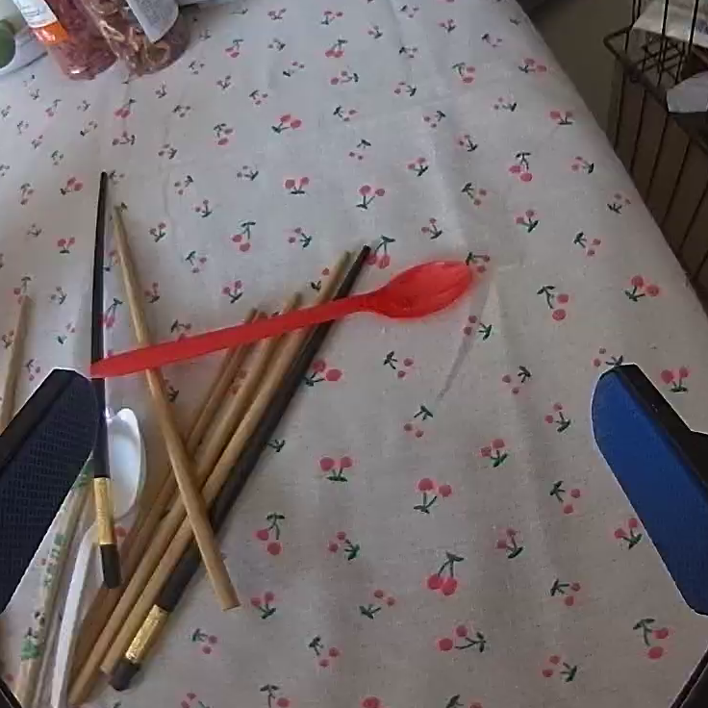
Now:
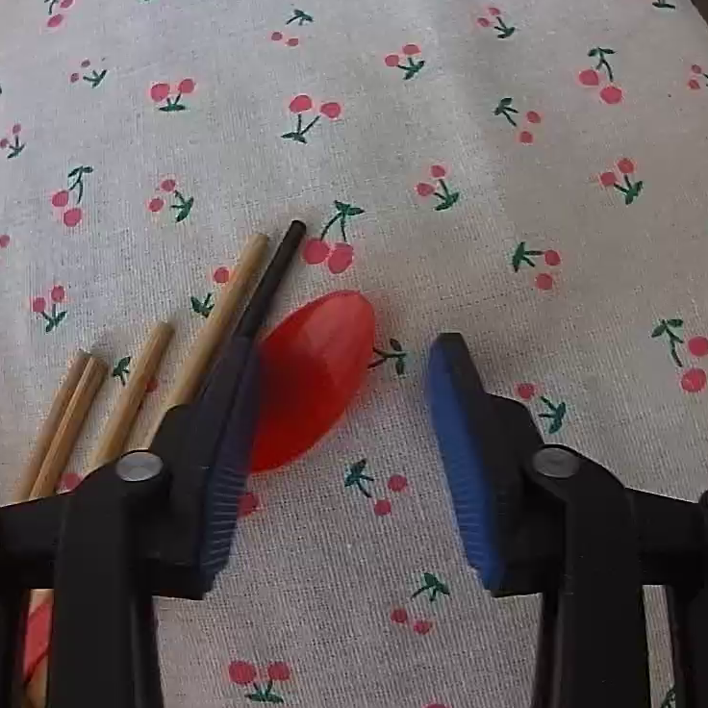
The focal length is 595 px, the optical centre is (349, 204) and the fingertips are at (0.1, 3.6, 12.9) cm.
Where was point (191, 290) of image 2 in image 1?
[311, 279]
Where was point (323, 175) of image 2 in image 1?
[376, 224]
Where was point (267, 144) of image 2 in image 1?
[348, 210]
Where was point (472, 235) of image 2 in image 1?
[448, 249]
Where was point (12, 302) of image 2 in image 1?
[210, 290]
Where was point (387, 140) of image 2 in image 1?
[407, 207]
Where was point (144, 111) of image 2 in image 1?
[282, 194]
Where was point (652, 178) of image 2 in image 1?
[544, 218]
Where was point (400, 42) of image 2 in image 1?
[416, 156]
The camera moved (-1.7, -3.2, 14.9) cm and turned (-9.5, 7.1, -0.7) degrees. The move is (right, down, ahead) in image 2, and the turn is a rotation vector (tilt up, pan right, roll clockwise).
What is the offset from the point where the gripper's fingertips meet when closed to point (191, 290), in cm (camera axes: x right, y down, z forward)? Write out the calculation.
Same point in image 1: (311, 279)
Lens distortion: small
Without the rotation = (311, 279) rotated by (9.5, -7.1, 0.7) degrees = (236, 179)
Disparity in y = 179 - 290 = -111 px
Pixels from centre = 179 - 204 = -25 px
Depth = (focal length * move down - pixels from centre * move ahead) / disparity = (595 * (-3.2) - (-25) * 14.9) / (-111) = (-1904 - (-372.5)) / (-111) = -1531.5 / (-111) = 13.8 cm
Right of the camera ≈ -3.8 cm
Down from the camera ≈ 2.1 cm
Offset = (right, down, depth) - fingertips = (-3.8, 2.1, 13.8) - (0.1, 3.6, 12.9) = (-3.9, -1.5, 0.9) cm
Between the fingers? maybe
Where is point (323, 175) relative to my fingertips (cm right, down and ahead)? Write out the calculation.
Same point in image 1: (376, 224)
Lens distortion: small
Without the rotation = (376, 224) rotated by (9.5, -7.1, 0.7) degrees = (302, 125)
Disparity in y = 125 - 175 = -50 px
Pixels from centre = 125 - 204 = -79 px
Depth = (focal length * move down - pixels from centre * move ahead) / disparity = (595 * (-3.2) - (-79) * 14.9) / (-50) = (-1904 - (-1177.1)) / (-50) = -726.9 / (-50) = 14.5 cm
Right of the camera = (x - centre x) * depth / focal length = (323 - 349) * 14.5 / 595 = -0.6 cm
Down from the camera = (y - centre y) * depth / focal length = (175 - 204) * 14.5 / 595 = -0.7 cm
Offset = (right, down, depth) - fingertips = (-0.6, -0.7, 14.5) - (0.1, 3.6, 12.9) = (-0.7, -4.3, 1.6) cm
Between the fingers? no
